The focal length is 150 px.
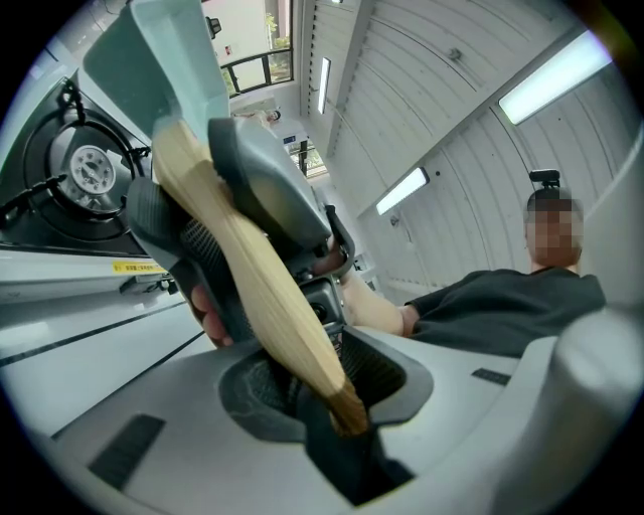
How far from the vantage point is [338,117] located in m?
2.217

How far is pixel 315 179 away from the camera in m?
3.509

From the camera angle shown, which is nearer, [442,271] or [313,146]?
[442,271]

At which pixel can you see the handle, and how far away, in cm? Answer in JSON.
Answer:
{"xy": [264, 292], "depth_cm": 6.0}

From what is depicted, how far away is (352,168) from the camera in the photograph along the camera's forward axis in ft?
9.043

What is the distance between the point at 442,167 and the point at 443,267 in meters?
1.340

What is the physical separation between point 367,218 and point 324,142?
2.033m

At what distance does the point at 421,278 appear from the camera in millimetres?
2352

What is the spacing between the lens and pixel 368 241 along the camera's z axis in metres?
3.381

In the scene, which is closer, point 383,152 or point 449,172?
point 449,172

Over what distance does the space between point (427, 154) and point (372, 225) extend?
179.2cm

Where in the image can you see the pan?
(172, 55)

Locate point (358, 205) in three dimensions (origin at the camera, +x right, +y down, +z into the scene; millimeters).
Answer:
(776, -1107, 3141)

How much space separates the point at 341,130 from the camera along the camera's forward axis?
96.38 inches

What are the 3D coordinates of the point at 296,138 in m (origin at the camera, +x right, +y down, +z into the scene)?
(-0.721, -3.246, 3.505)

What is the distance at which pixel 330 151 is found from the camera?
3.092 metres

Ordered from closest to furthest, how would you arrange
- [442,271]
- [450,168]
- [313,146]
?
[450,168] → [442,271] → [313,146]

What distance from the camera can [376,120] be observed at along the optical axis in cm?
167.9

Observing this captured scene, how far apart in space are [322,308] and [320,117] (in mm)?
3971
